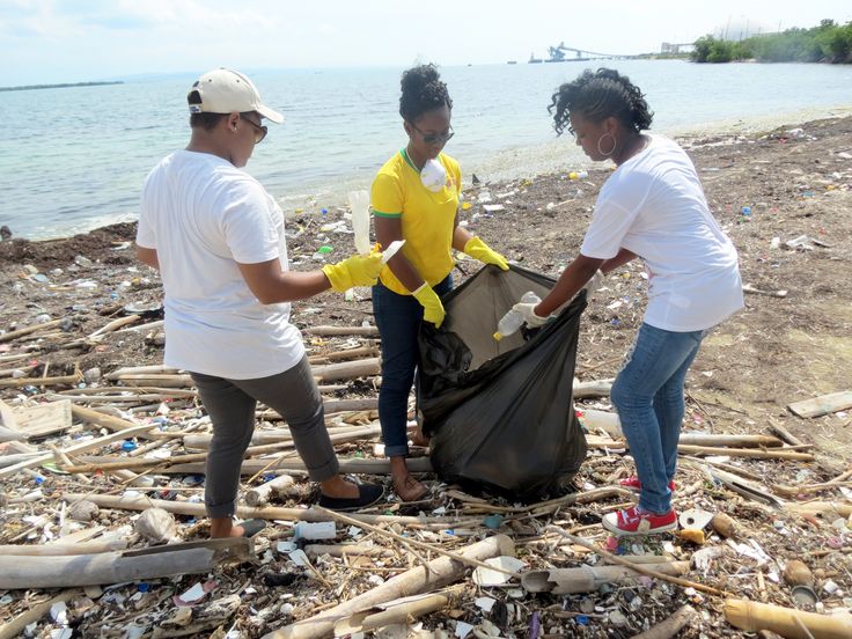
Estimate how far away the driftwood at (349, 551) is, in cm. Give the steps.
Opposite edges: (304, 549), (392, 551)
Physical span ≈ 35.4 cm
Span in pixels = √((392 - 304)² + (551 - 549)²) = 88 px
Focal length ≈ 570 px
Depth = focal length × physical span / span in pixels = 570 × 35.4 / 88 = 229.3 cm
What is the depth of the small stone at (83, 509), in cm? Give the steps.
Opposite edges: (68, 511), (99, 510)
Physical span ≈ 14.0 cm
Span in pixels = √((99 - 68)² + (511 - 510)²) = 31 px
Depth = focal length × physical span / span in pixels = 570 × 14.0 / 31 = 257.4 cm
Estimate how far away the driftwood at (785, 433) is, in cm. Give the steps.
Opposite edges: (767, 418), (799, 446)
Physical span ≈ 22.9 cm
Span in pixels = √((799 - 767)² + (446 - 418)²) = 43 px
Depth = focal length × physical span / span in pixels = 570 × 22.9 / 43 = 303.6 cm
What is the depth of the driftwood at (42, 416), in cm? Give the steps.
Opposite edges: (15, 423), (72, 414)
Physical span ≈ 34.1 cm
Span in pixels = √((72 - 15)² + (423 - 414)²) = 58 px
Depth = focal length × physical span / span in pixels = 570 × 34.1 / 58 = 335.1 cm
